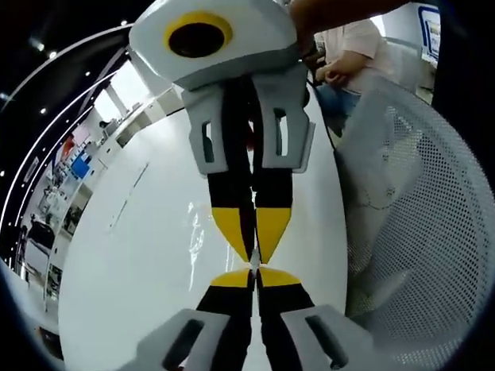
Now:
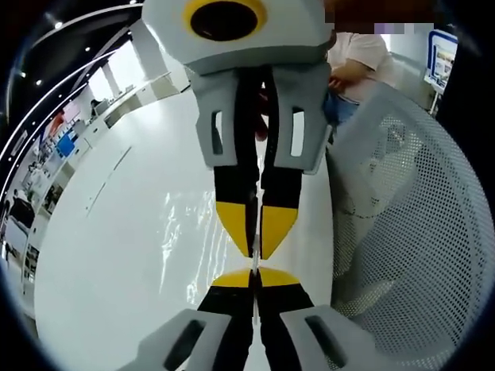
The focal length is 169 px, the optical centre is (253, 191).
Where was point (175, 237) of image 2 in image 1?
[201, 241]
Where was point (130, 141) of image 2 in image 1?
[146, 157]
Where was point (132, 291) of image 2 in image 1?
[160, 298]
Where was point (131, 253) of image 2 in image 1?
[158, 262]
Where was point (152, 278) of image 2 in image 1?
[179, 284]
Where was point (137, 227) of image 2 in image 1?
[162, 238]
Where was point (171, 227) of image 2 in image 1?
[196, 233]
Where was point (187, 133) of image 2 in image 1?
hidden
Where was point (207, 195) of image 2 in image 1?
hidden
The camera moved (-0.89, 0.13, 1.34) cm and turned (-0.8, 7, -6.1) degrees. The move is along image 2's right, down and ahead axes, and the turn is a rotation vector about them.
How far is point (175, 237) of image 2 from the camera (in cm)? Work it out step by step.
Match in image 1: (201, 241)
Lens distortion: too large to triangulate
Depth ~ 22.6 cm
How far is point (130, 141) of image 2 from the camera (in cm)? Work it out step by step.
Match in image 1: (146, 157)
Lens distortion: too large to triangulate
Depth ~ 50.6 cm
